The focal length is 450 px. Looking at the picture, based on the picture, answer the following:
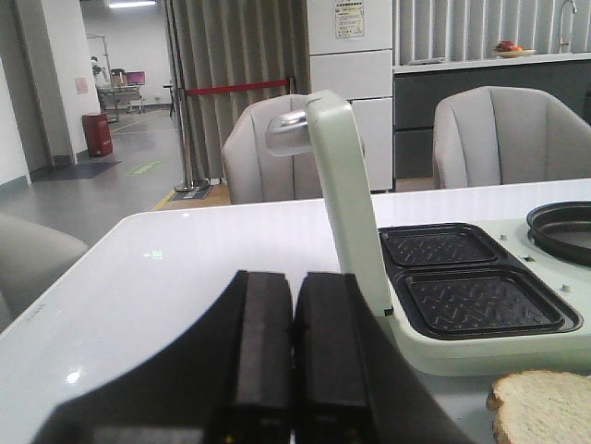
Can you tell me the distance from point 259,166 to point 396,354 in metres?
1.580

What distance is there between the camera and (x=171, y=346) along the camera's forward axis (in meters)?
0.082

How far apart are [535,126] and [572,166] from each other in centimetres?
15.8

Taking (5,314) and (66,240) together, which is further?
(66,240)

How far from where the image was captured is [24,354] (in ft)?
1.610

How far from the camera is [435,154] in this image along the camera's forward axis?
1313 mm

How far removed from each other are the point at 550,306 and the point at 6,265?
73.2 centimetres

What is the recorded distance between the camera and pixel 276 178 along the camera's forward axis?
1674mm

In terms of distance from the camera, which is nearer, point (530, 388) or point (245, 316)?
point (245, 316)

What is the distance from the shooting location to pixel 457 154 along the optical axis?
4.390 ft

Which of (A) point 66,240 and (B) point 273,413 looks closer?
(B) point 273,413

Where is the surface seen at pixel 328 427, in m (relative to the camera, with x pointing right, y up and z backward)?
(0.005, -0.034, -0.069)

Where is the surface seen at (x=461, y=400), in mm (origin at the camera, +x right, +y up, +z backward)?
(136, -164, -376)

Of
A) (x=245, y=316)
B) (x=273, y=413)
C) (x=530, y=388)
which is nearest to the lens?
(x=273, y=413)

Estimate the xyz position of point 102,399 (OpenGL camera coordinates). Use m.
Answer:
(-0.027, -0.028, -0.064)

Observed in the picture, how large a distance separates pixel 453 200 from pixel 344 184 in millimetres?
634

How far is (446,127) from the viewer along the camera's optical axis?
1.335 m

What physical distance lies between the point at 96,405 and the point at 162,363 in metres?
0.014

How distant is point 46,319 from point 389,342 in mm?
585

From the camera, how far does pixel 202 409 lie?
0.065 m

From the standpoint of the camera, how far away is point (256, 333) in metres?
0.090

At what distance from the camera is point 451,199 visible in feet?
2.924

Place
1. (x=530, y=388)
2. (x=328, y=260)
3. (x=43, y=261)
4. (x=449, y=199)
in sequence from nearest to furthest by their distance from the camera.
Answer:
1. (x=530, y=388)
2. (x=328, y=260)
3. (x=43, y=261)
4. (x=449, y=199)
